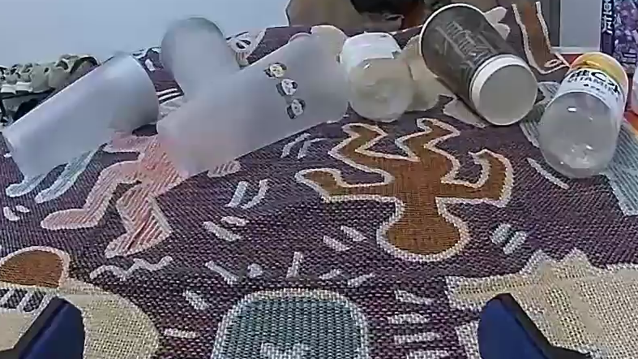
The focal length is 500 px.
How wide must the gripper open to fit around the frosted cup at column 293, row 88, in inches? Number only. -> 2.6
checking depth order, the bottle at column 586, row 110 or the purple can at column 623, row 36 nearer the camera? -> bottle
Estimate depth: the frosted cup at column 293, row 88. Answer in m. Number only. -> 0.410
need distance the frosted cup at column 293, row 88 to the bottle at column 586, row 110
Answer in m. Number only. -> 0.233
